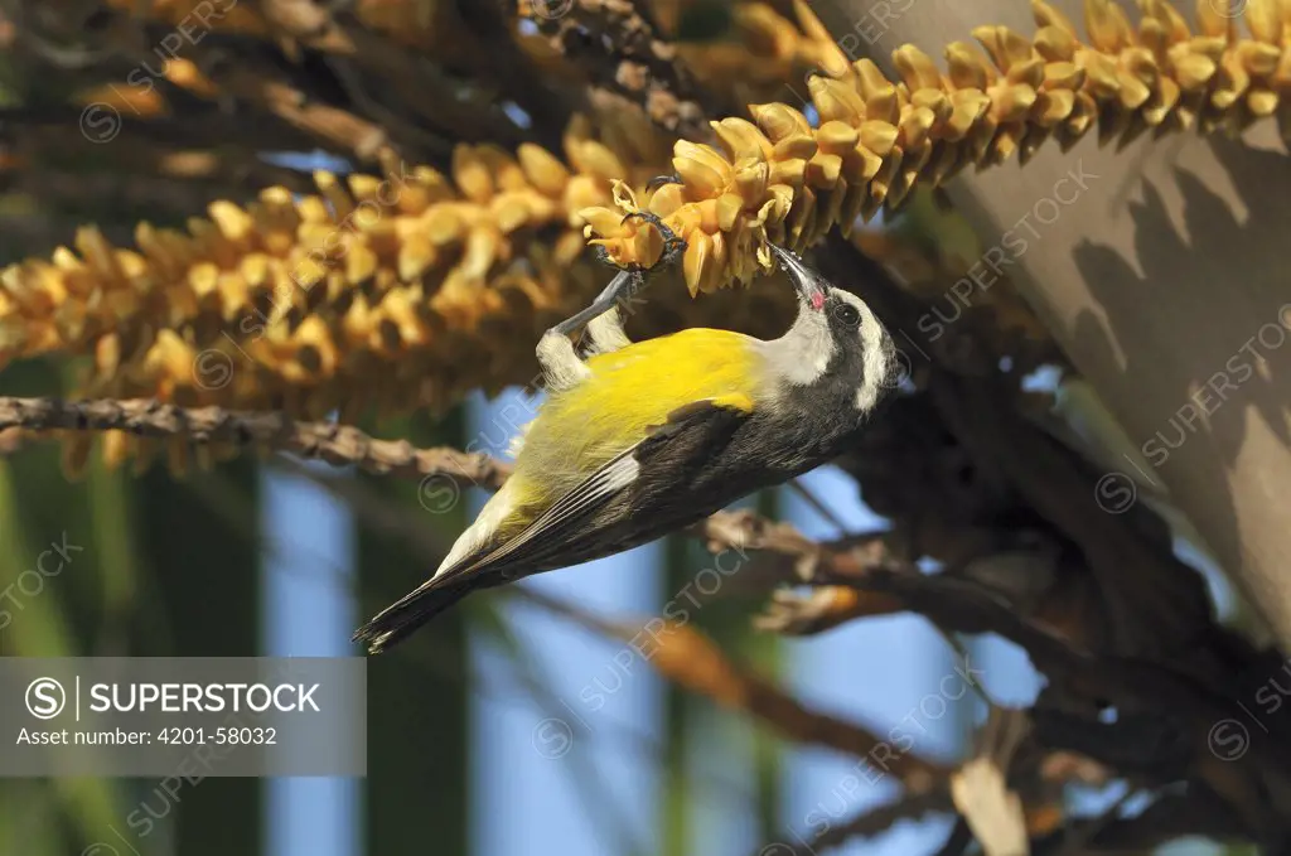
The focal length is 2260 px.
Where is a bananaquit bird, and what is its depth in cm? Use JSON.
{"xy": [659, 438], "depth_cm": 39.1}
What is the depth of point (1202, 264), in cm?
32.6
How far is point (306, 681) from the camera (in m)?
0.39
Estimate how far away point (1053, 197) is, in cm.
32.7
